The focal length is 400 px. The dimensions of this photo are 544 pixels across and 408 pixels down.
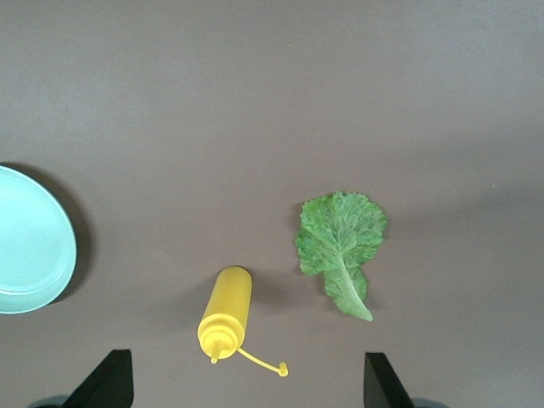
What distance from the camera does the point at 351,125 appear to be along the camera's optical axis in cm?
48.1

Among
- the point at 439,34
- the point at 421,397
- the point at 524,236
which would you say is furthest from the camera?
the point at 421,397

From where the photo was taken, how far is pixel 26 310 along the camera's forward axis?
1.683 ft

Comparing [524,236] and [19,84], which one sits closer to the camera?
[19,84]

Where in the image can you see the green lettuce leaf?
[341, 238]

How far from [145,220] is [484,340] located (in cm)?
49.7

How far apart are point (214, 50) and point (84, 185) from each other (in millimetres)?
233

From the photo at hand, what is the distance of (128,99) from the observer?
0.48 m

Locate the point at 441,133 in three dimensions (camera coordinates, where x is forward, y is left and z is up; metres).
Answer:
(0.482, -0.207, 0.087)

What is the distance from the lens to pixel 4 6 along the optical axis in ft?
1.49

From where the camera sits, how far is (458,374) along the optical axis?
1.838 feet

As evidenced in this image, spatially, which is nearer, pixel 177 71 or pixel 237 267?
pixel 177 71

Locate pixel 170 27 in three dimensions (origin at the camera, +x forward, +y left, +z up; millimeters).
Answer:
(457, 115, 202)

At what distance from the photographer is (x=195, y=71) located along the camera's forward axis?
468 mm

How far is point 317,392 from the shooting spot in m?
0.57

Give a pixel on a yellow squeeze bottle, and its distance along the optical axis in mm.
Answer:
(227,312), 400 mm

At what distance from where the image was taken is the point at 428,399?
57.1 centimetres

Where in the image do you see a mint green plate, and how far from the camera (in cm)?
(5, 238), 51.2 cm

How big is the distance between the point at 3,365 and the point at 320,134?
0.56m

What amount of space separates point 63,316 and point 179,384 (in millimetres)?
189
